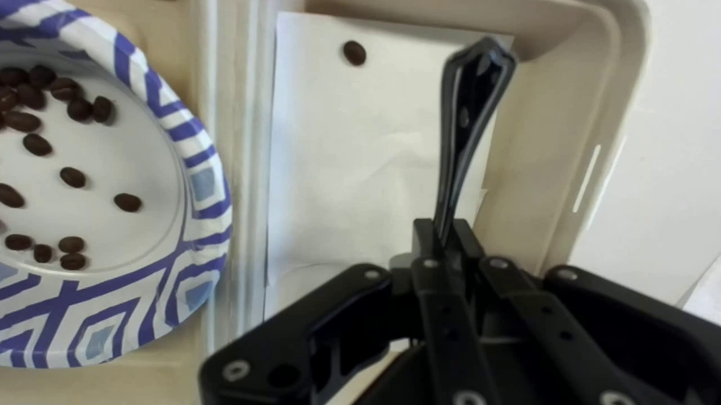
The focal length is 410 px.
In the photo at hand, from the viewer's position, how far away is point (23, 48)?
0.473 feet

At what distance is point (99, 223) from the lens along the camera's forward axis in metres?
0.193

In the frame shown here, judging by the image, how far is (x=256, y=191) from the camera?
172 mm

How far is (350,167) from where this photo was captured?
0.689 feet

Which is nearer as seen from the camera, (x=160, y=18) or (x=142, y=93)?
(x=142, y=93)

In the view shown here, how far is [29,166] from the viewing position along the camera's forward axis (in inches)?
6.92

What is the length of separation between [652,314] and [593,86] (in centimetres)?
11.8

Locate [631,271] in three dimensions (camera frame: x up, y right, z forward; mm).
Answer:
(-47, 184, 284)

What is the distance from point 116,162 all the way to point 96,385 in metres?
0.129

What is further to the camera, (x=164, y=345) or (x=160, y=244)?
(x=164, y=345)

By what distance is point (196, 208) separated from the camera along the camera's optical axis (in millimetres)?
161

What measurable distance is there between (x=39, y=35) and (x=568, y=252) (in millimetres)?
231

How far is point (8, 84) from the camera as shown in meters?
0.158

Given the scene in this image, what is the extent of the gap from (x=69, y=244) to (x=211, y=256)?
7.9 centimetres

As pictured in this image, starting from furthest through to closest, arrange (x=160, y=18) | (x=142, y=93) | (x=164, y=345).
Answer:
(x=164, y=345), (x=160, y=18), (x=142, y=93)

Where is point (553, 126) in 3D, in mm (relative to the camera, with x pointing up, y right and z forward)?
(38, 93, 201)

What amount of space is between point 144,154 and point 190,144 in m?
0.046

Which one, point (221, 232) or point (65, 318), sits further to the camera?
point (65, 318)

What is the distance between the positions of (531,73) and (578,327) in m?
0.150

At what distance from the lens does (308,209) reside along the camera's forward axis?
8.49 inches

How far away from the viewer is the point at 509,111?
214 millimetres

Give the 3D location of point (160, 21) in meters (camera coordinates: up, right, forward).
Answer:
(0.072, -0.079, 0.162)

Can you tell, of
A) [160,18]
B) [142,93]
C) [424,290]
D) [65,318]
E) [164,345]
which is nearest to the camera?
[424,290]
